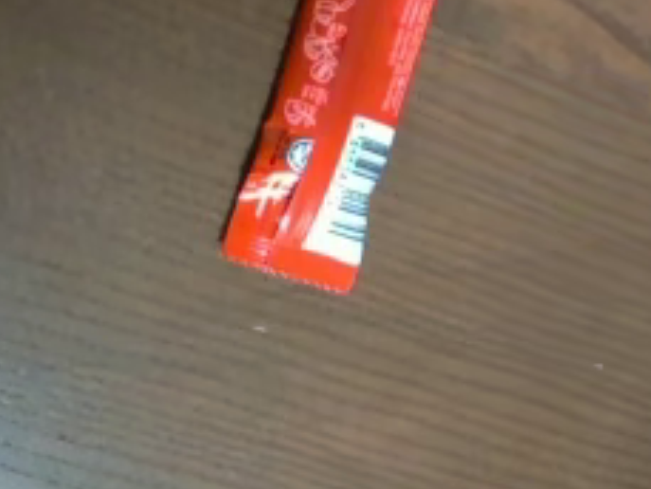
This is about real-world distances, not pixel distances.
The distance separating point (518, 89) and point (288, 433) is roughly 10.4 cm.
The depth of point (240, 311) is 22.4 cm.
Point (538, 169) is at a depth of 25.6 cm.
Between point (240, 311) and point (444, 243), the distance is 5.7 cm.
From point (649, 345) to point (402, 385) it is 7.7 cm.
